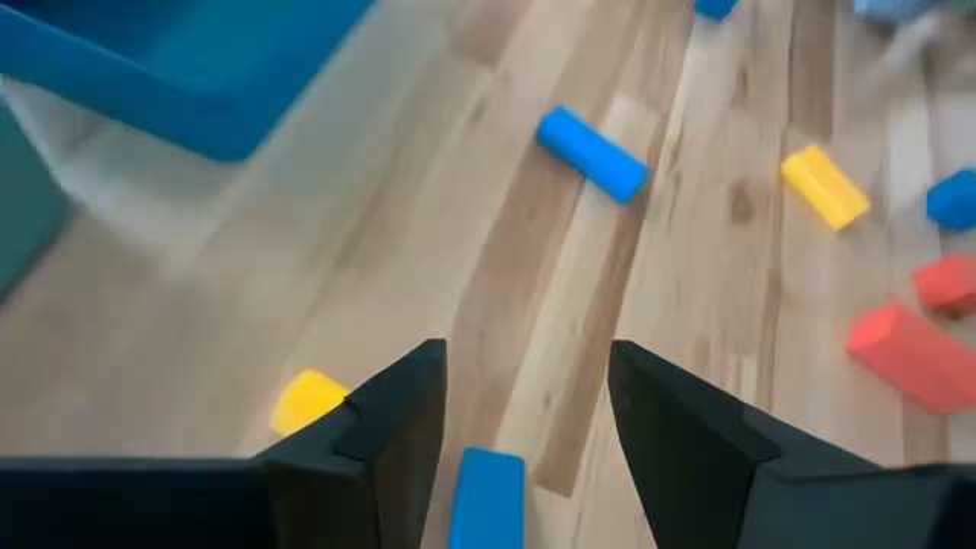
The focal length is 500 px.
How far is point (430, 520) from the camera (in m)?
0.223
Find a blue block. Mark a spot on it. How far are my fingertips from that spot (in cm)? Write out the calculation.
Where the fingertips would meet: pixel (537, 365), depth ≈ 11.0 cm
Blue block: pixel (484, 496), depth ≈ 21.8 cm
Forward = object depth - fingertip depth = 21.8 - 11.0 = 10.8 cm
Right of the fingertips ≈ -1.3 cm
Down from the fingertips ≈ 7.7 cm
Distance = √(forward² + right² + down²) = √(10.8² + (-1.3)² + 7.7²) = 13.3 cm
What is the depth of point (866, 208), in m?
0.341
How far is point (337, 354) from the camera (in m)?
0.246
